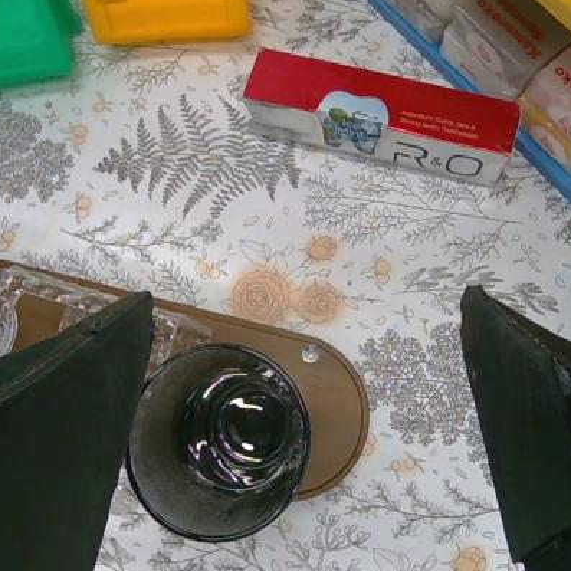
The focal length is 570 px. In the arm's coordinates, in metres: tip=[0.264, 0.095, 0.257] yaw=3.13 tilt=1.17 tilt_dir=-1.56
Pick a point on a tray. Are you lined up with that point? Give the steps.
Tray: at (332, 387)
Where the gripper would land if it went straight down: (330, 363)
Gap right in the image ≈ 0.001 m
Gap up in the image ≈ -0.014 m
Image right, in the arm's axes = (cos(yaw), sin(yaw)) = (cos(3.13), sin(3.13)) = (-1.000, 0.012)
Image up, in the arm's axes = (-sin(yaw), cos(yaw)) = (-0.012, -1.000)
Move = gap right · image right + gap up · image up = 0.001 · (-1.000, 0.012) + (-0.014) · (-0.012, -1.000) = (-0.001, 0.014) m
Target = tip + move = (0.264, 0.095) + (-0.001, 0.014) = (0.263, 0.109) m
Length of the move = √((-0.001)² + 0.014²) = 0.014 m
Lined up (within 0.02 m)? 0.014 < 0.02, so yes
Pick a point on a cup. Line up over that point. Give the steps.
Cup: at (217, 435)
Where the gripper would land if it went straight down: (330, 363)
Gap right in the image ≈ -0.057 m
Gap up in the image ≈ -0.040 m
Image right, in the arm's axes = (cos(yaw), sin(yaw)) = (cos(3.13), sin(3.13)) = (-1.000, 0.012)
Image up, in the arm's axes = (-sin(yaw), cos(yaw)) = (-0.012, -1.000)
Move = gap right · image right + gap up · image up = -0.057 · (-1.000, 0.012) + (-0.040) · (-0.012, -1.000) = (0.057, 0.039) m
Target = tip + move = (0.264, 0.095) + (0.057, 0.039) = (0.321, 0.134) m
Length of the move = √(0.057² + 0.039²) = 0.069 m
Lined up to begin with (within 0.02 m)? 0.069 ≥ 0.02, so no
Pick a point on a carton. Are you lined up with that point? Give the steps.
Carton: at (383, 118)
Where the gripper would land if it went straight down: (330, 363)
Gap right in the image ≈ 0.037 m
Gap up in the image ≈ 0.158 m
Image right, in the arm's axes = (cos(yaw), sin(yaw)) = (cos(3.13), sin(3.13)) = (-1.000, 0.012)
Image up, in the arm's axes = (-sin(yaw), cos(yaw)) = (-0.012, -1.000)
Move = gap right · image right + gap up · image up = 0.037 · (-1.000, 0.012) + 0.158 · (-0.012, -1.000) = (-0.039, -0.158) m
Target = tip + move = (0.264, 0.095) + (-0.039, -0.158) = (0.225, -0.063) m
Length of the move = √((-0.039)² + (-0.158)²) = 0.163 m
Lined up (within 0.02 m)? 0.163 ≥ 0.02, so no
